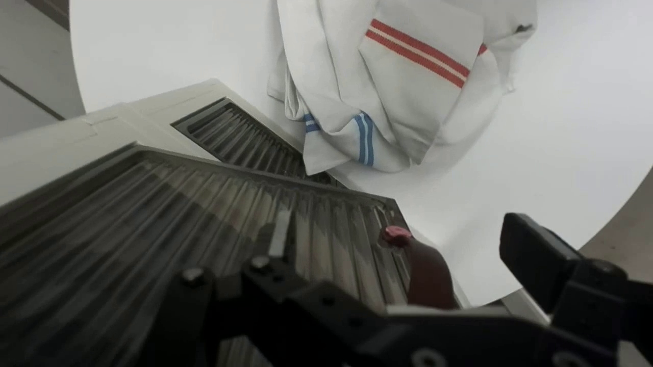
The surface at <310, 293> from the surface at <581, 190>, distance in cm? Just the number.
67.4
Identify whichever of the surface at <258, 16> and the surface at <519, 276> lies farther from the camera.
surface at <258, 16>
Say the depth of the surface at <515, 190>. Use cm. Just the number.
61.9
What depth would a depth sensor at the camera report for the surface at <581, 190> in cm? Just the number.
61.8
